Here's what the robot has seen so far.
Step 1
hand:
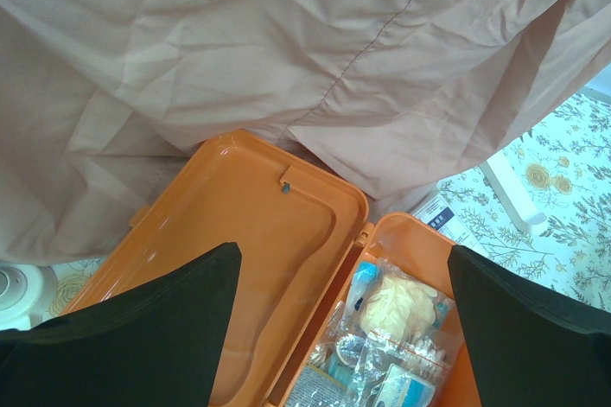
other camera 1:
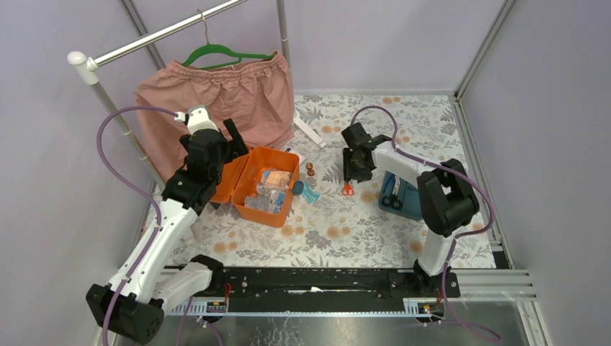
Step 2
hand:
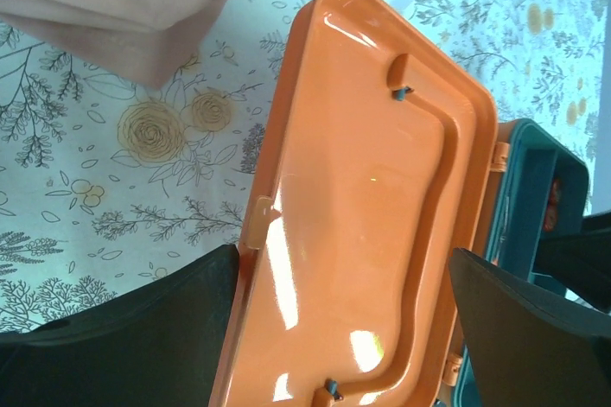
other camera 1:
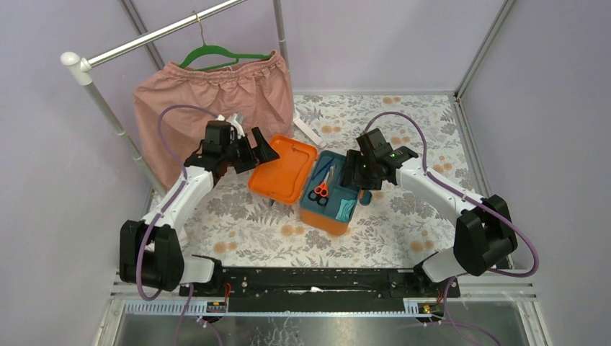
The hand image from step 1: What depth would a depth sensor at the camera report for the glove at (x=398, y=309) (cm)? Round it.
about 38 centimetres

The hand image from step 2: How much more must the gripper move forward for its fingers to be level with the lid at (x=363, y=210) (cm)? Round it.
about 4 centimetres

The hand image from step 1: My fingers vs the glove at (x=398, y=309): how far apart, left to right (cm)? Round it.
right by 5 centimetres

